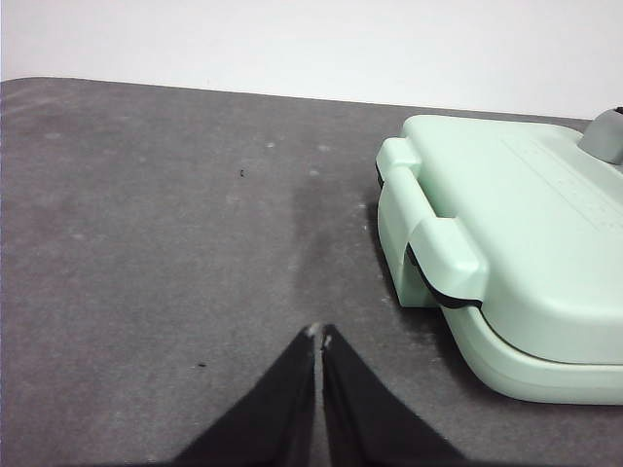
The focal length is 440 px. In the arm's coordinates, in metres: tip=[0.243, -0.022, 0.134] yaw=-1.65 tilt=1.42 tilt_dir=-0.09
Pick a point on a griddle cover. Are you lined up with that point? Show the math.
Griddle cover: pixel (526, 224)
Where the gripper would land if lowered vertically: below the image
Error right in the image ≈ 0.114 m
Error up in the image ≈ 0.120 m
Image right, in the arm's axes = (cos(yaw), sin(yaw)) = (cos(-1.65), sin(-1.65)) = (-0.079, -0.997)
Image up, in the arm's axes = (-sin(yaw), cos(yaw)) = (0.997, -0.079)
Move = error right × image right + error up × image up = 0.114 × (-0.079, -0.997) + 0.120 × (0.997, -0.079) = (0.111, -0.123) m
New position = tip + move = (0.243, -0.022) + (0.111, -0.123) = (0.354, -0.145) m
Distance to move = √(0.111² + (-0.123)²) = 0.166 m
Lined up (within 0.02 m)? 0.166 ≥ 0.02, so no
